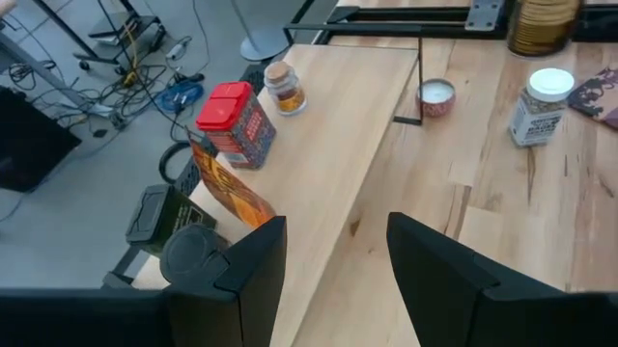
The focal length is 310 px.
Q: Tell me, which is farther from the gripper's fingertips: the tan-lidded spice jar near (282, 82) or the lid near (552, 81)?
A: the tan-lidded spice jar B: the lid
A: B
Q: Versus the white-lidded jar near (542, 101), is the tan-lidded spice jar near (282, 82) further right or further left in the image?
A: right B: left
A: B
